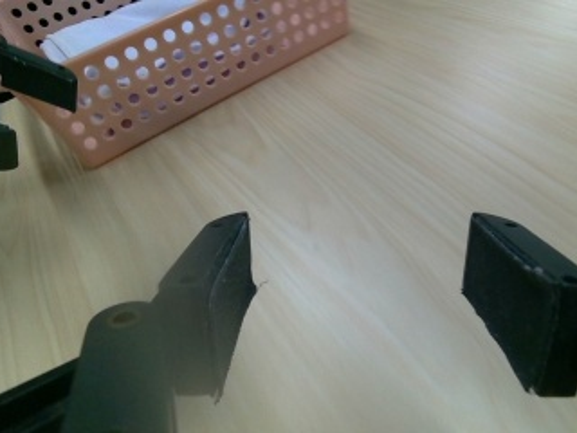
camera-to-point at (105, 275) distance (millimetres): 256
real distance the point at (237, 258) to the point at (424, 83) (millimetres): 270
distance from camera to the point at (424, 83) (millimetres): 302
